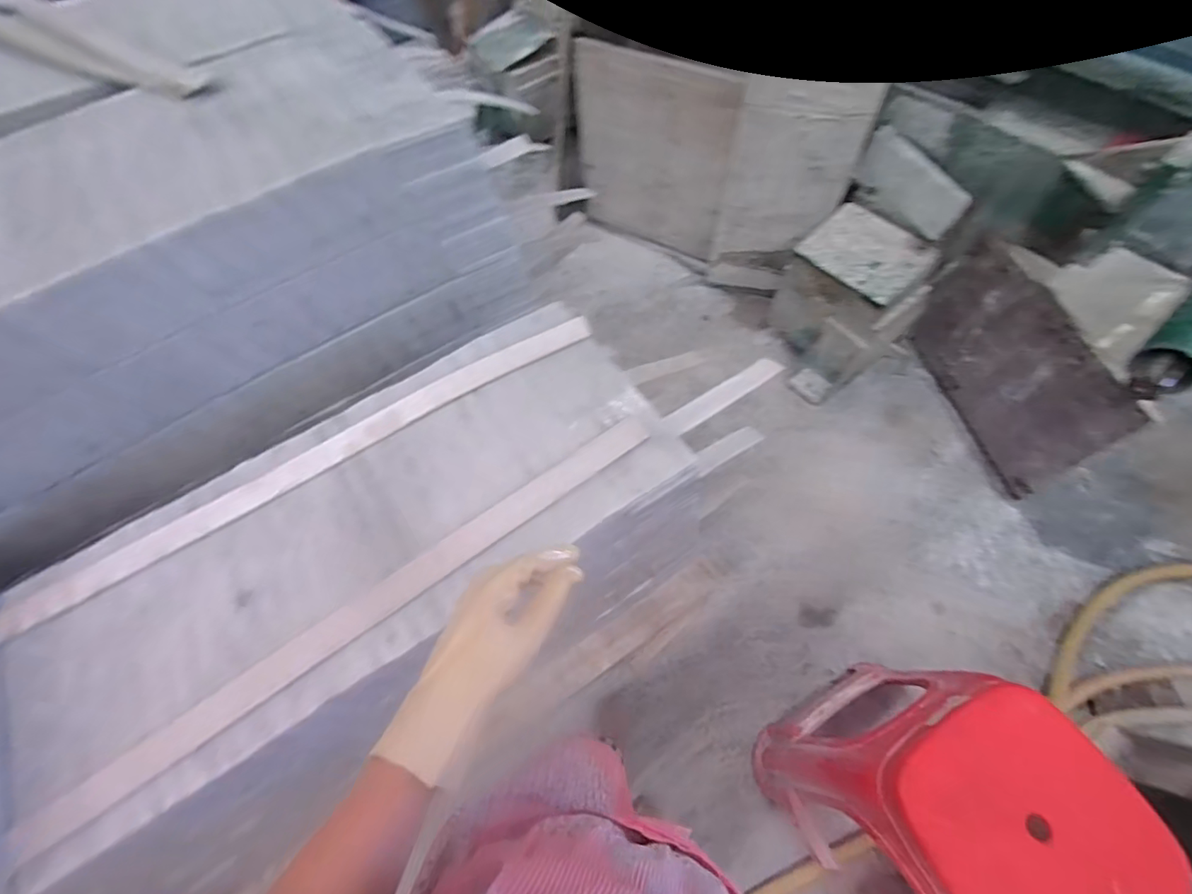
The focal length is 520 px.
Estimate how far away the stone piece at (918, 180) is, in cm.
123.8
